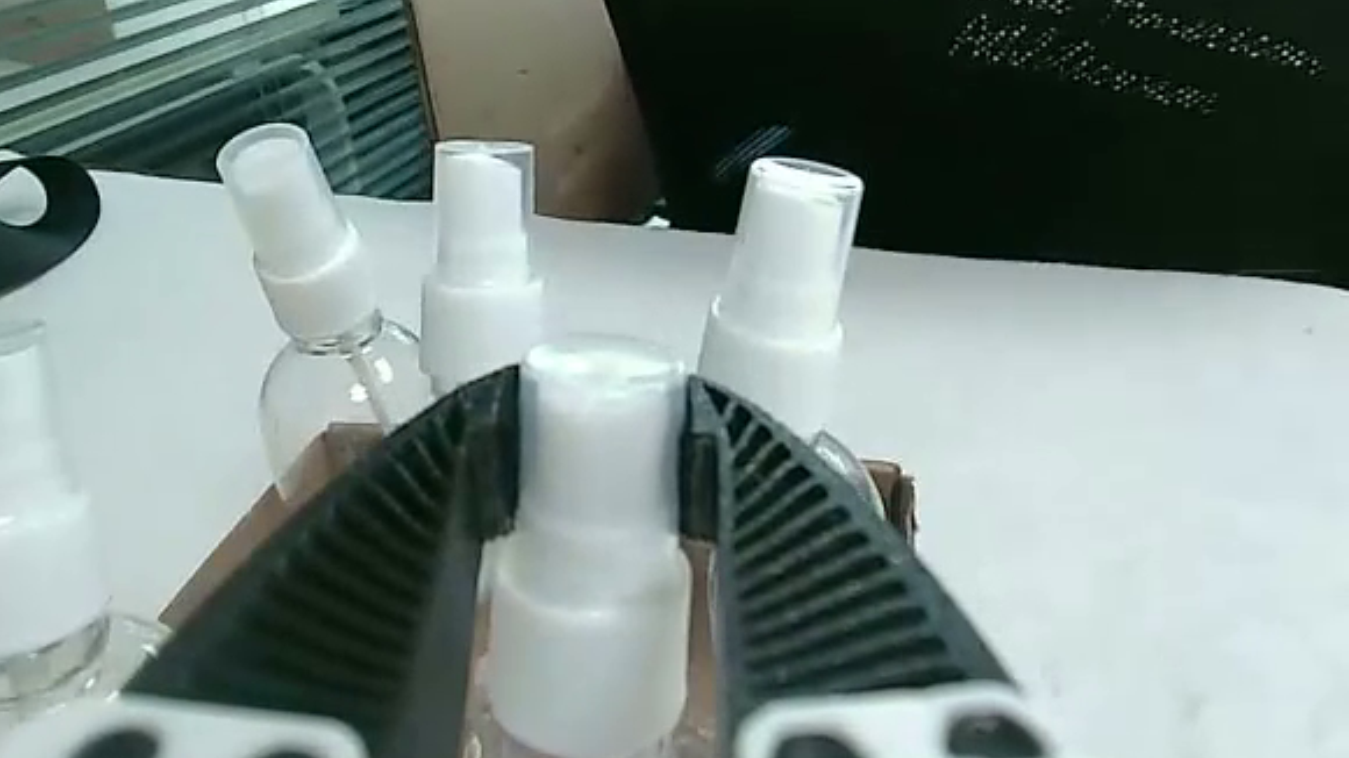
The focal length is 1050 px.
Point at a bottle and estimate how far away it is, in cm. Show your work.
Pixel: (343, 368)
Endpoints: (278, 124), (347, 421)
Size in pixels = sqrt((347 - 278)^2 + (421 - 124)^2) = 305 px
Physical size ≈ 6.5 cm
Distance from the camera = focal length * physical size / size in pixels = 1050 * 6.5 / 305 = 22.4 cm
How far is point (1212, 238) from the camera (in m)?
0.561
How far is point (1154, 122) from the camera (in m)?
0.523
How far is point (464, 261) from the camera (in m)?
0.187
